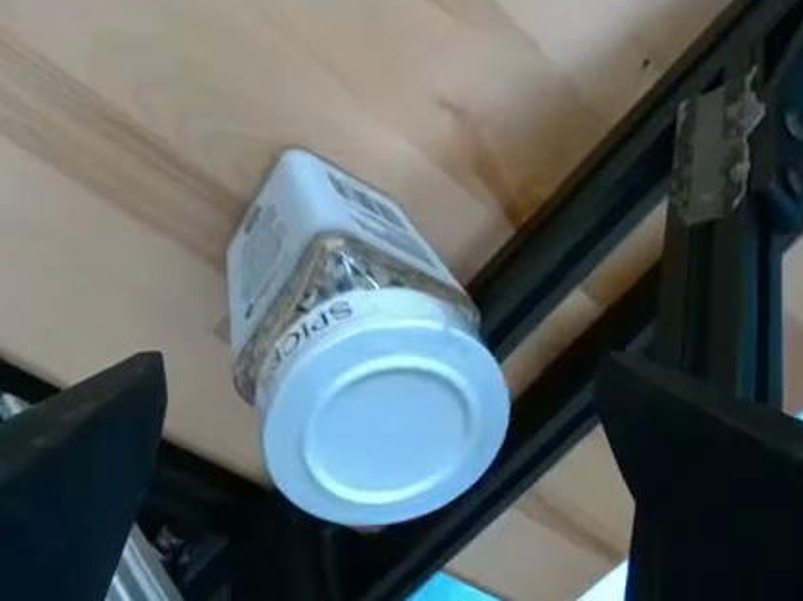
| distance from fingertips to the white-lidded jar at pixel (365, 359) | 0.8 cm |
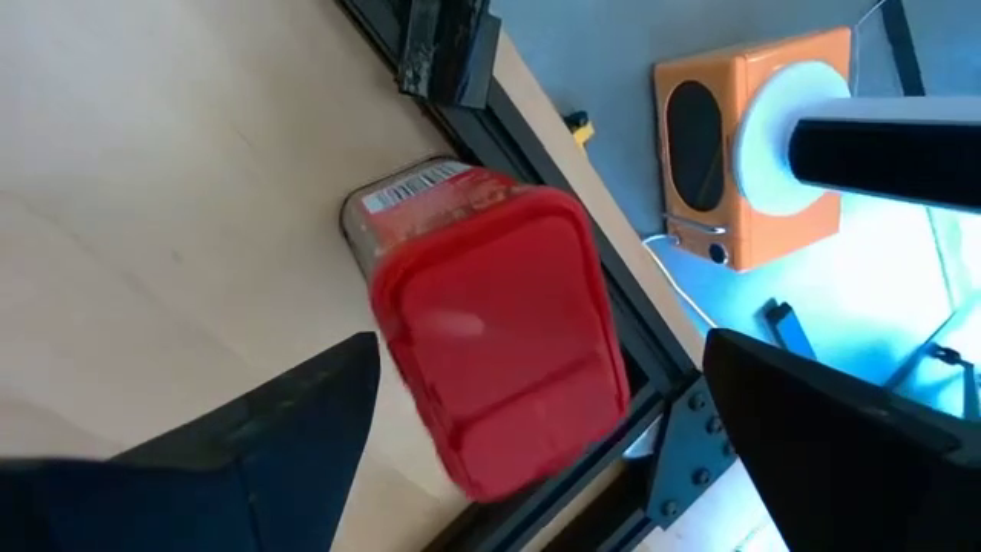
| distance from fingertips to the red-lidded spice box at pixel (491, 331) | 1.5 cm |
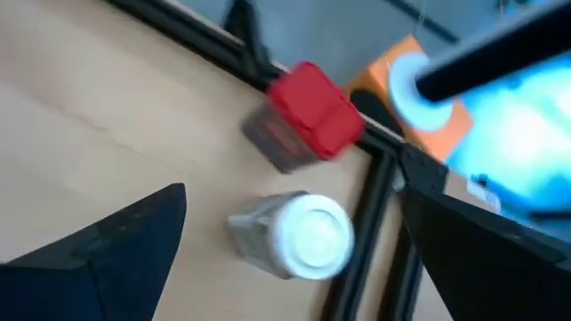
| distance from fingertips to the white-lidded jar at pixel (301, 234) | 6.8 cm |
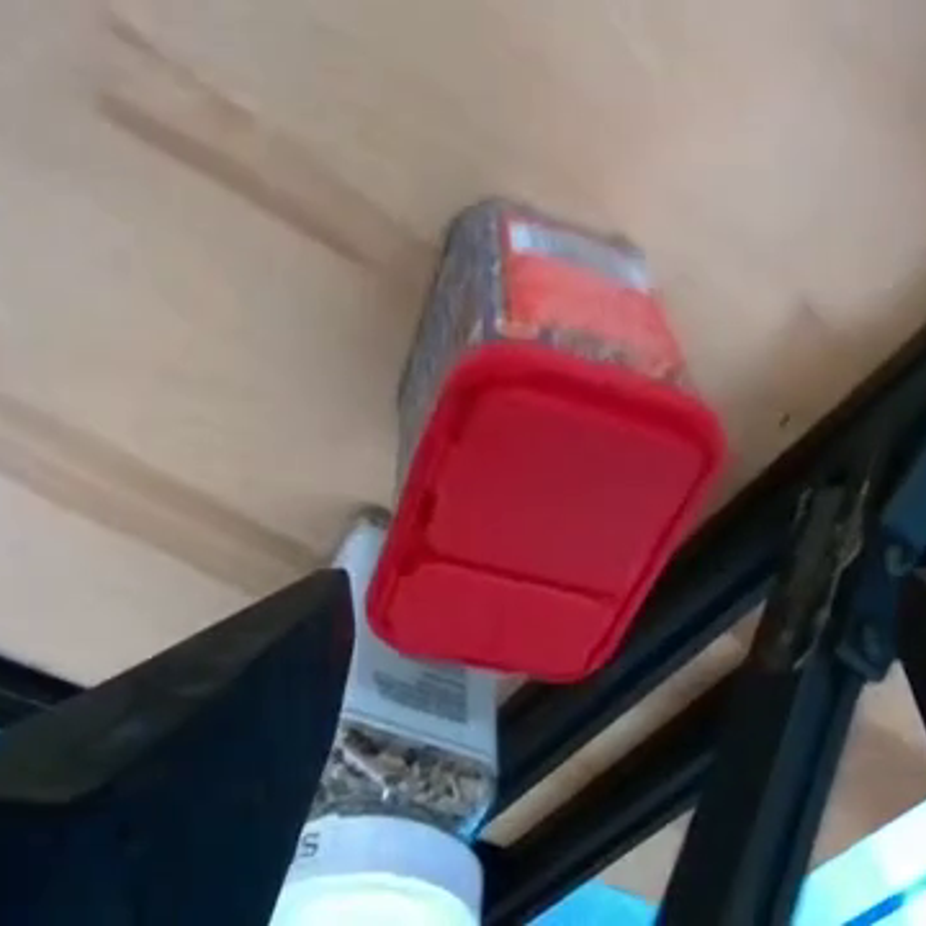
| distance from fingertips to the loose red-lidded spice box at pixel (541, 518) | 4.0 cm |
